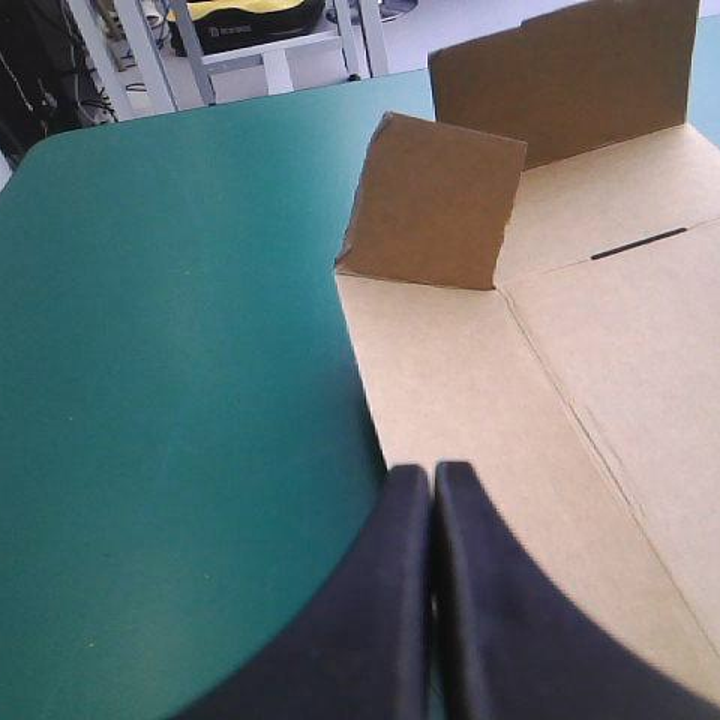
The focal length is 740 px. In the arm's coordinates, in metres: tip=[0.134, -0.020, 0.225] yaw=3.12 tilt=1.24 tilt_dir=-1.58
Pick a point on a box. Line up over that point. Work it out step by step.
Box: pixel (660, 351)
Spot straight below the gripper: below the picture
Offset right in the picture ≈ 0.108 m
Offset up in the picture ≈ 0.200 m
Picture right, in the arm's axes = (cos(yaw), sin(yaw)) = (cos(3.12), sin(3.12)) = (-1.000, 0.022)
Picture up, in the arm's axes = (-sin(yaw), cos(yaw)) = (-0.022, -1.000)
Move = offset right · picture right + offset up · picture up = 0.108 · (-1.000, 0.022) + 0.200 · (-0.022, -1.000) = (-0.112, -0.198) m
New position = tip + move = (0.134, -0.020) + (-0.112, -0.198) = (0.022, -0.218) m
Length of the move = √((-0.112)² + (-0.198)²) = 0.227 m
Lined up before moving (within 0.02 m)? 0.227 ≥ 0.02, so no
